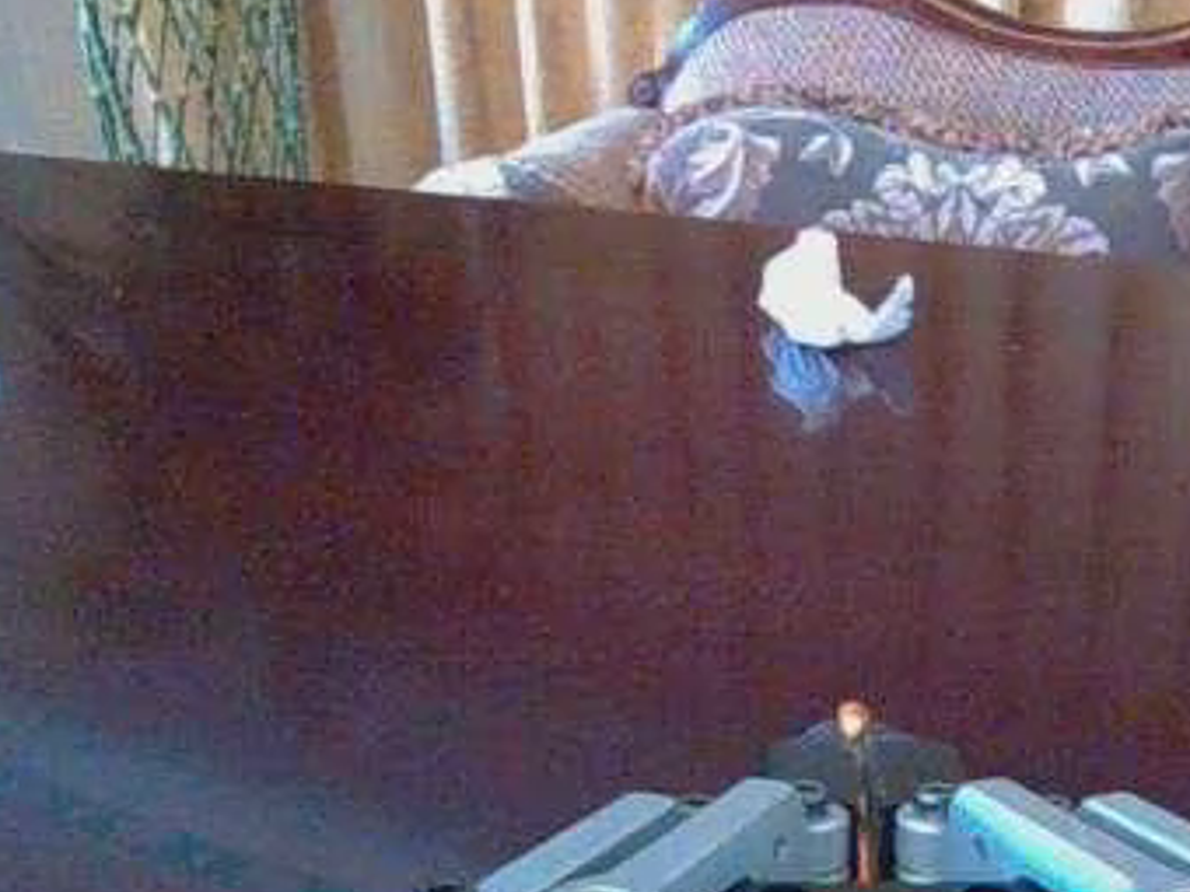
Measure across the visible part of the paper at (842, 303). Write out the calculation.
True size ≈ 5.0 cm
Edge pixels: (766, 264), (900, 333)
Apparent size = √((900 - 766)² + (333 - 264)²) = 151 px
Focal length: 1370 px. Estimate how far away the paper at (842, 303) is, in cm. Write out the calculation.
Depth = focal length × true size / apparent size = 1370 × 5.0 / 151 = 45.4 cm
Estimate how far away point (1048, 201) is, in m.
1.448
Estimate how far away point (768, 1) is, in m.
1.734
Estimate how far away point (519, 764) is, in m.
0.259
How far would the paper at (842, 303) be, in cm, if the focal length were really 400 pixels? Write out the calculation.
Depth = focal length × true size / apparent size = 400 × 5.0 / 151 = 13.2 cm
